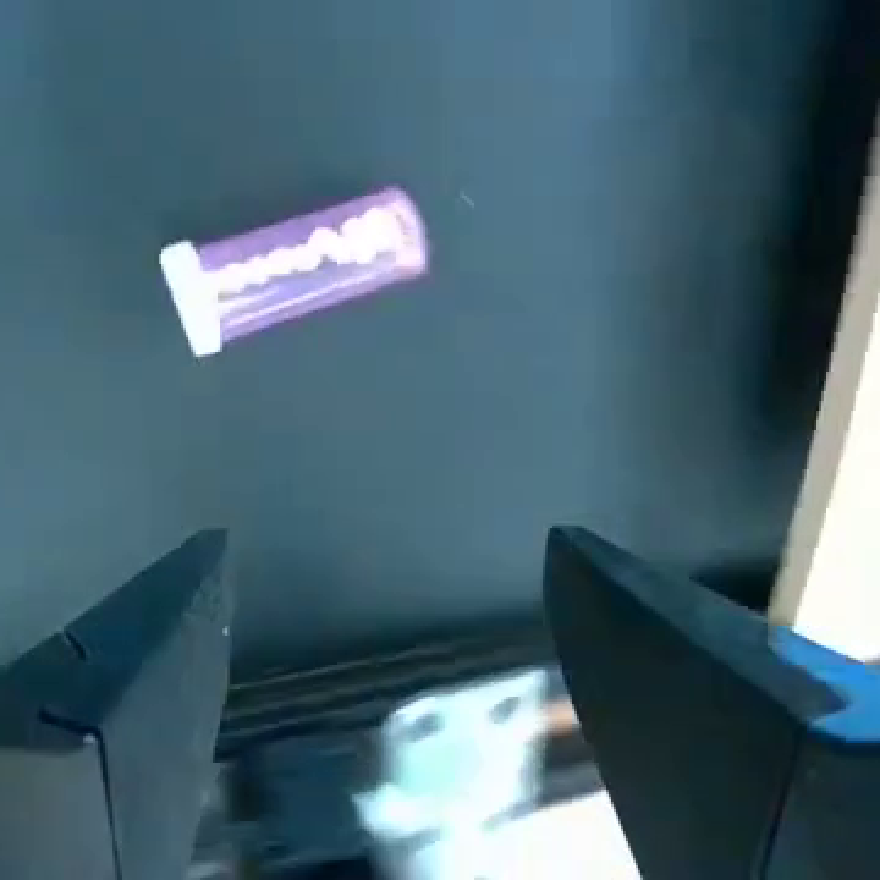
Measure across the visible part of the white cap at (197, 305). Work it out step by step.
Physical size ≈ 2.8 cm
Opposite edges: (175, 242), (214, 350)
Size in the image = sqrt((214 - 175)^2 + (350 - 242)^2) = 115 px
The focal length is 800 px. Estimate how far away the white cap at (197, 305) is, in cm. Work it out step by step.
Depth = focal length * physical size / size in the image = 800 * 2.8 / 115 = 19.5 cm
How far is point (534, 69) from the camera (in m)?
0.20
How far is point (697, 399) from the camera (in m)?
0.26
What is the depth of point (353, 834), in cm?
22.0
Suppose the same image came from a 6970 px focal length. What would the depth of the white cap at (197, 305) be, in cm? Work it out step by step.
Depth = focal length * physical size / size in the image = 6970 * 2.8 / 115 = 169.7 cm
